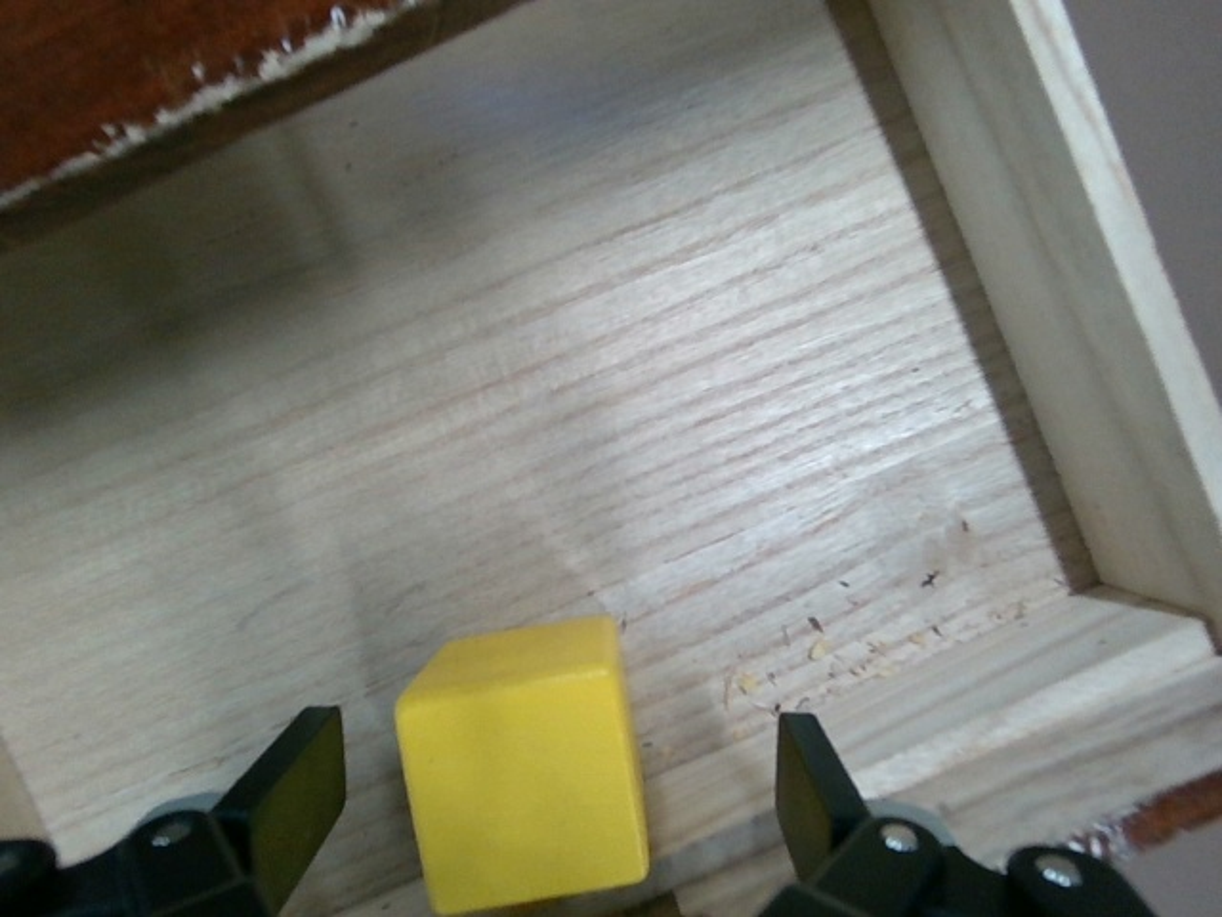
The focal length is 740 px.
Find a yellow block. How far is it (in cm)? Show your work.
Location: (516, 721)
Endpoints: (408, 784), (634, 746)
Span in the image = √((634 − 408)² + (784 − 746)²) = 229 px
Physical span ≈ 4.9 cm
Distance = focal length × physical span ÷ span in the image = 740 × 4.9 ÷ 229 = 15.8 cm
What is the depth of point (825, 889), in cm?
9.2
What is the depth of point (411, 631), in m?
0.206
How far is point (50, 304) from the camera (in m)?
0.201
